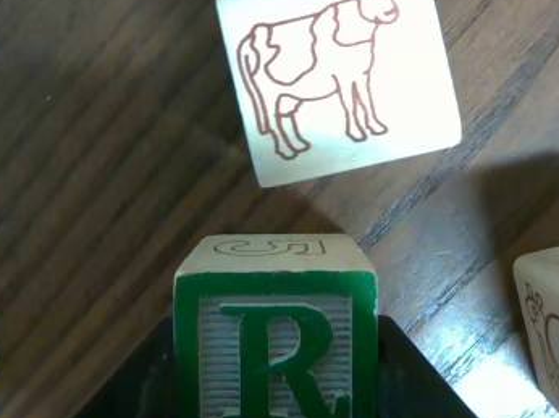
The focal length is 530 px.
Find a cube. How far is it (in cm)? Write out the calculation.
Position in the image: (273, 313)
Opposite edges: (175, 344), (375, 344)
Size in pixels = 375 - 175 = 200 px
True size ~ 3.0 cm
Distance from the camera = focal length * true size / size in pixels = 530 * 3.0 / 200 = 8.0 cm
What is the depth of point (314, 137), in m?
0.074
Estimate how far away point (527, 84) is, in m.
0.101
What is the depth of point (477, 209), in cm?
10.3
